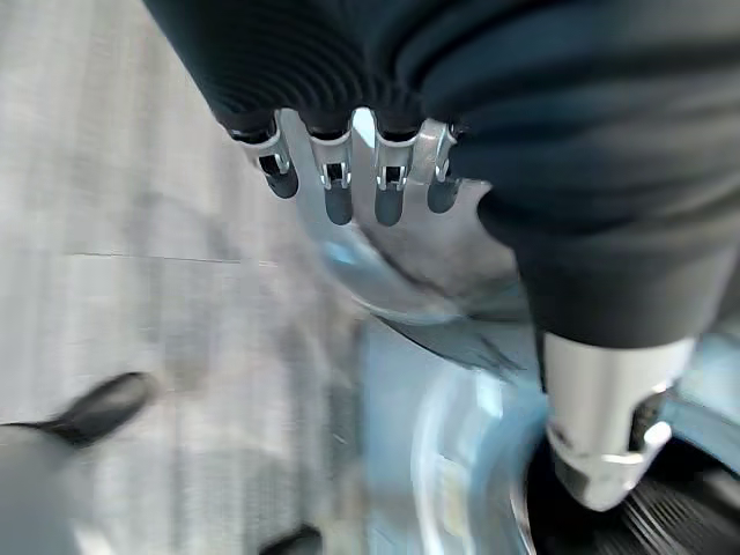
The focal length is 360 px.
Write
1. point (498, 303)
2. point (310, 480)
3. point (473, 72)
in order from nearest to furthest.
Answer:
point (473, 72) → point (498, 303) → point (310, 480)

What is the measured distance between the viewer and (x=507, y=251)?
29.6 cm

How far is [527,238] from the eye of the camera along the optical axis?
65 mm

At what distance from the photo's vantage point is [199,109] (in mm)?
584

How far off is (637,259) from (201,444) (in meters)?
0.608

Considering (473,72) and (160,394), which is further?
(160,394)

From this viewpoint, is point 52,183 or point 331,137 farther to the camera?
point 52,183

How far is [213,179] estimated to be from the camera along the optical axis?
0.581 m

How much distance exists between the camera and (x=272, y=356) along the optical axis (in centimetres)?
59.3

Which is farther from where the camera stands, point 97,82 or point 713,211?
point 97,82

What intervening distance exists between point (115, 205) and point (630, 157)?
0.634 meters

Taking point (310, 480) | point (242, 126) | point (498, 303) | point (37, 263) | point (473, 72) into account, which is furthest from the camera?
point (310, 480)

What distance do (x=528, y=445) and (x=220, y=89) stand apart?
17.21 inches

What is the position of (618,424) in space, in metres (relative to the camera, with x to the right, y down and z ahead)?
(0.052, 0.028, 0.079)

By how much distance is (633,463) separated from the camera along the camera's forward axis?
0.085m

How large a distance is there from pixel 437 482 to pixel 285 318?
0.342 meters

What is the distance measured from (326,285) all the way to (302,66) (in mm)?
585

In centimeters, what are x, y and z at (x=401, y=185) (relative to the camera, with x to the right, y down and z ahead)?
(1.0, -5.1, 16.3)

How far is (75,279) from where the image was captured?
1.599ft

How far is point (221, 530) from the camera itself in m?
0.534

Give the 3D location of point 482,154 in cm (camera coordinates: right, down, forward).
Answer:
(1.8, -2.5, 6.4)

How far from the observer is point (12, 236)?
0.462 meters

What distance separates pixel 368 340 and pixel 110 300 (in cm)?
38.7
